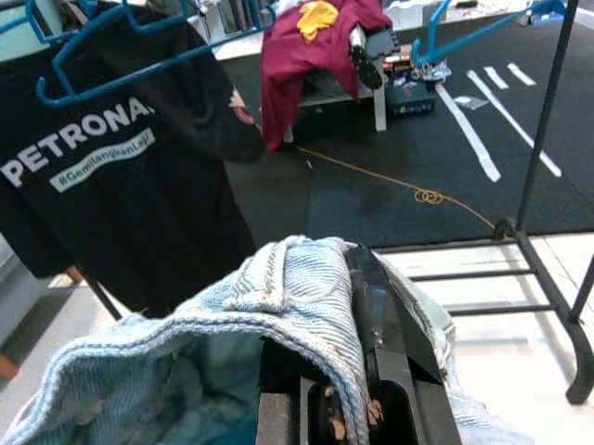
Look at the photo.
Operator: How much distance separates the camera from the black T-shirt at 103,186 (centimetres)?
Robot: About 60.4 cm
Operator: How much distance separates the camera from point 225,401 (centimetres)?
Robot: About 10.4 cm
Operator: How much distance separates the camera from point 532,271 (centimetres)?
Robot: About 89.6 cm
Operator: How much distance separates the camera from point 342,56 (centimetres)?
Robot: About 134.0 cm
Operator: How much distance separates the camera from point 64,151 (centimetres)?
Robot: About 54.6 cm
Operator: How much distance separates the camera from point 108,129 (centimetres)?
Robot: About 56.1 cm
